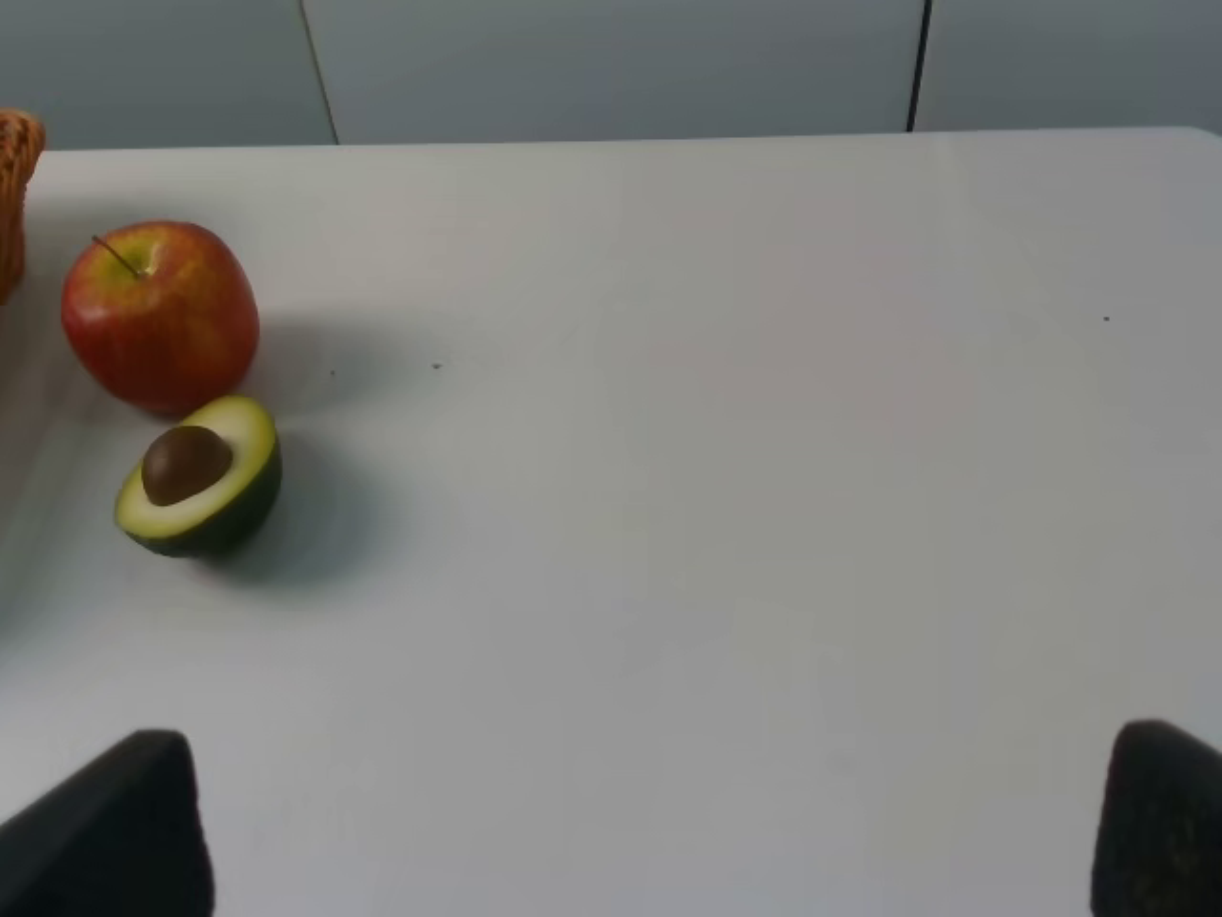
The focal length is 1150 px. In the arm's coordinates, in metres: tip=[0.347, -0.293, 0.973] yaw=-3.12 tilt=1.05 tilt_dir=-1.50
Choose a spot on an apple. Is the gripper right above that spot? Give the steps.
Apple: pixel (161, 316)
Where the gripper would land: below the picture
Error right in the picture: about -0.210 m
Error up in the picture: about 0.304 m
Picture right, in the arm's axes = (cos(yaw), sin(yaw)) = (cos(-3.12), sin(-3.12)) = (-1.000, -0.022)
Picture up, in the arm's axes = (-sin(yaw), cos(yaw)) = (0.022, -1.000)
Move = error right * picture right + error up * picture up = -0.210 * (-1.000, -0.022) + 0.304 * (0.022, -1.000) = (0.217, -0.299) m
Goal = tip + move = (0.347, -0.293) + (0.217, -0.299) = (0.564, -0.592) m
Distance to move = sqrt(0.217^2 + (-0.299)^2) = 0.369 m
Lined up (within 0.02 m)? 0.369 >= 0.02, so no
